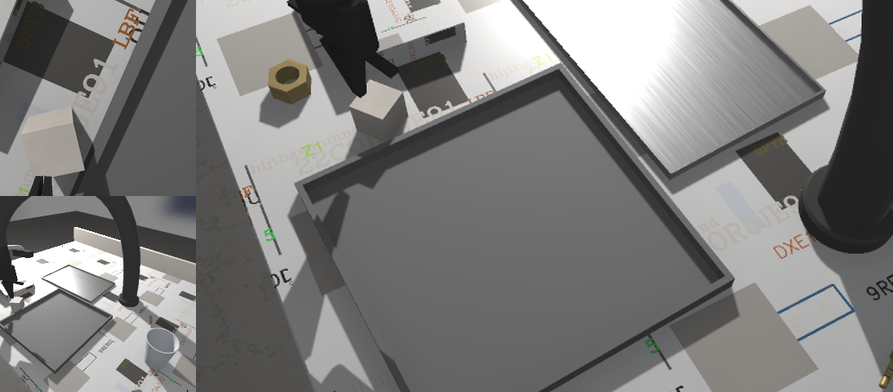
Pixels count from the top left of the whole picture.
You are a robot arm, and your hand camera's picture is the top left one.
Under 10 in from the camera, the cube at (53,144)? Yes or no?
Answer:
Yes.
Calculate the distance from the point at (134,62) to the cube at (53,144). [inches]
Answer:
Around 3 in.
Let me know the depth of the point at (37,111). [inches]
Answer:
Around 7 in.
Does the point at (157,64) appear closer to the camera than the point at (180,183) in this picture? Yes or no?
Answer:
Yes.
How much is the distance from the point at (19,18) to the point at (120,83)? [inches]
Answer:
Around 4 in.
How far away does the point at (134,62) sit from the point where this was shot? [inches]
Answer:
Around 7 in.
